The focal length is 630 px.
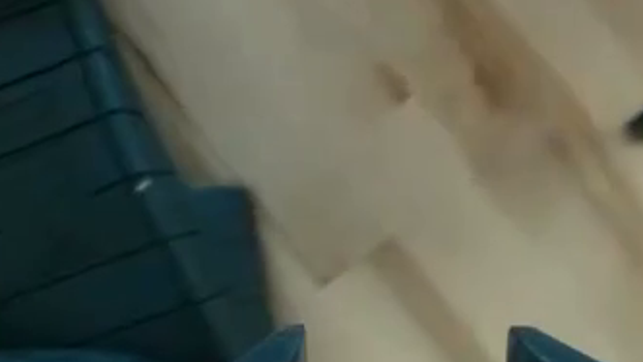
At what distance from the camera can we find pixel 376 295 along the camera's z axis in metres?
0.280

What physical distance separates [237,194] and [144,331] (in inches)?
2.62

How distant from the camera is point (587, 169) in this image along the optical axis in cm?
27.8

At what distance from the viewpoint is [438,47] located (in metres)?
0.279

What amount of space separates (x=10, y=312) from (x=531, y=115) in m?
0.228

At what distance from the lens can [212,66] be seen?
0.280 metres

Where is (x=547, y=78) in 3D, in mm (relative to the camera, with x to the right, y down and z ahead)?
(100, -45, 277)

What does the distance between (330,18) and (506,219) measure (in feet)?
0.385

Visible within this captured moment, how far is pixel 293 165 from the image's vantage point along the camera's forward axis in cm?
28.1

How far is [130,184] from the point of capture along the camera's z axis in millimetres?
235

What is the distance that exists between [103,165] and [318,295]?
0.106 meters

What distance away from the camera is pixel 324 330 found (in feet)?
0.922

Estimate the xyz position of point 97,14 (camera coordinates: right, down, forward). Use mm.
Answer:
(-84, -62, 252)

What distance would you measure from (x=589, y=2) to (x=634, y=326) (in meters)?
0.148

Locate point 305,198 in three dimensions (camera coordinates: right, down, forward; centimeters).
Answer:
(-0.7, 0.8, 28.1)

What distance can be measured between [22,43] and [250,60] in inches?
3.45

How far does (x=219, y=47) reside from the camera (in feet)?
0.919

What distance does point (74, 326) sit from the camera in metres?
0.234
